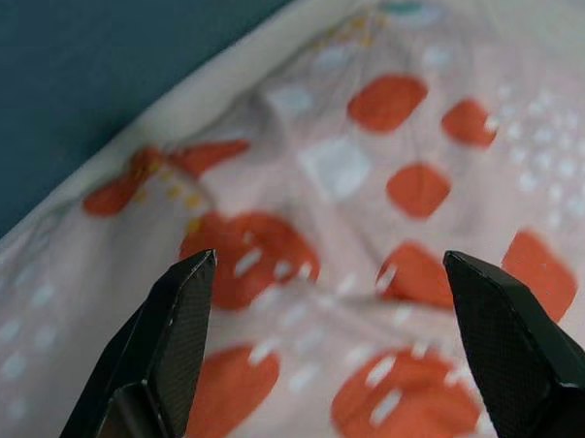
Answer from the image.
Of the pink pillow located at (375, 276) and the spot at (491, 402), which is a longer way from the camera?
=> the pink pillow located at (375, 276)
How far from the camera would you say the spot at (547, 263) is? Don't use digits.
=> twenty-one centimetres
Estimate, in the real 3D scene, the distance from the pink pillow located at (375, 276) to the spot at (279, 173). Don't use digits.
=> seven centimetres
Compared with the spot at (70, 78), is the spot at (277, 274) farther from the camera? Return a boolean.
=> false
Tell me how far into the scene the spot at (279, 173) sits, measured from the camera. Don't use digits.
=> twenty-one centimetres
How do the spot at (438, 417) and the spot at (568, 422) compare, which is closer to the camera?
=> the spot at (568, 422)
